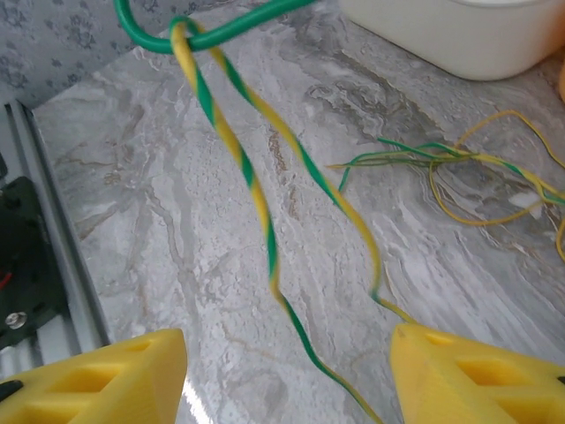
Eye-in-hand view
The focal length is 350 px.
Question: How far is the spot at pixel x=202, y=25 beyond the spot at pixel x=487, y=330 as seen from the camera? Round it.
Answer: 30 centimetres

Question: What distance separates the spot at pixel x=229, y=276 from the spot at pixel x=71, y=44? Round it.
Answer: 49 centimetres

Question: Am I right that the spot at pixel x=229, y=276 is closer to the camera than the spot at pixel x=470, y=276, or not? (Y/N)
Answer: N

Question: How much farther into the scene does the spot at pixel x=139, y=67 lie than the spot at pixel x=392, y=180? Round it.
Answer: 20 centimetres

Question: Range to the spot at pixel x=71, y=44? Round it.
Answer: 52 centimetres

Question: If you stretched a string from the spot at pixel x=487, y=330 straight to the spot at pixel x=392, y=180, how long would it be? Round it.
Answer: 12 centimetres

